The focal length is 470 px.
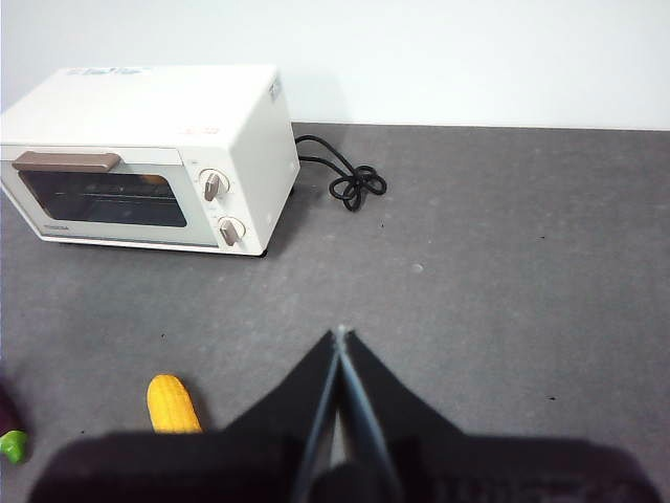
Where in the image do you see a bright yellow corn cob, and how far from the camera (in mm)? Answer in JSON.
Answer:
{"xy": [173, 402], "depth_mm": 503}

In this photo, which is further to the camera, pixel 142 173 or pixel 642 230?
pixel 642 230

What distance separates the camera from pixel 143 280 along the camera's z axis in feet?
2.247

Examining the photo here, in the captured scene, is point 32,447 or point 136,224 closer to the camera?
point 32,447

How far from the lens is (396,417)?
8.4cm

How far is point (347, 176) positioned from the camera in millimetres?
770

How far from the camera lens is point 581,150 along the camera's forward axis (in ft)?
2.650

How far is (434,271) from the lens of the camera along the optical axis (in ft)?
2.112

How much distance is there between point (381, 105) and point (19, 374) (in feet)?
2.357

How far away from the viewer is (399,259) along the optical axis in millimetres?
668

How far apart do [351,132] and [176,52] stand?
367mm

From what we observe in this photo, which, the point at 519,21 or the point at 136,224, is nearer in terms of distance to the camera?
the point at 136,224

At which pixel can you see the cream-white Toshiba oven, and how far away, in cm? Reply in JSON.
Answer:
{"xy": [158, 157], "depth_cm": 56.5}

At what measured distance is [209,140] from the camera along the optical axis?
21.63 inches

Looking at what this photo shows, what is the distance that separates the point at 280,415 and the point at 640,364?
0.560 m

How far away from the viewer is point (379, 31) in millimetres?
808

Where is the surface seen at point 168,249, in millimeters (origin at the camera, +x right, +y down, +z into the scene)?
(-268, 0, 723)

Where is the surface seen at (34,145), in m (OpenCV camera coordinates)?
(-0.387, -0.131, 0.592)

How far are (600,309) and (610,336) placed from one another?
3.9cm
